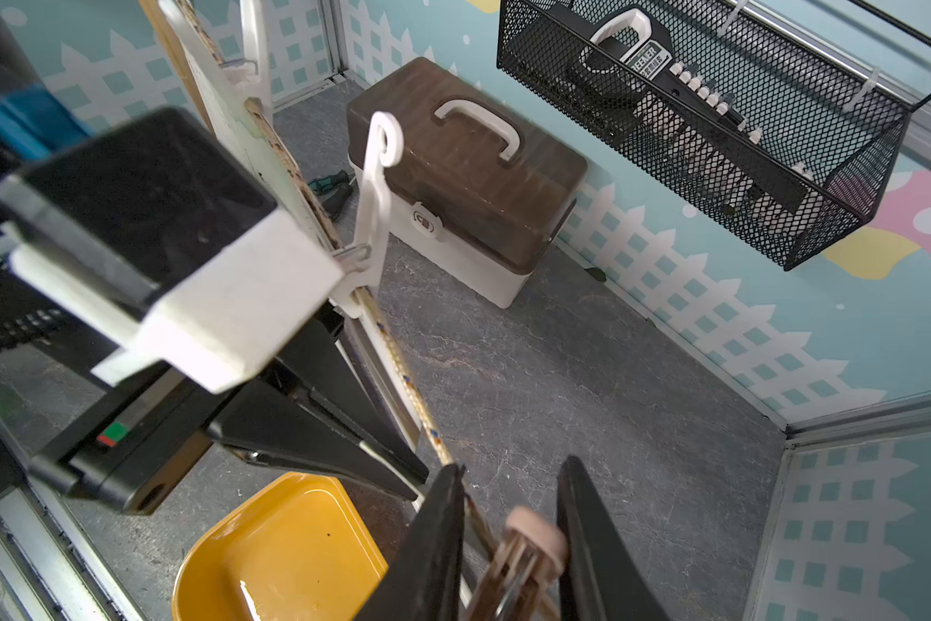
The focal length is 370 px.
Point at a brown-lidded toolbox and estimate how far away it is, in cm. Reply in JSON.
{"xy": [483, 181], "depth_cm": 47.5}
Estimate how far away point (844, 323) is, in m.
0.520
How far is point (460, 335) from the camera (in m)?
0.601
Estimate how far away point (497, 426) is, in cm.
54.7
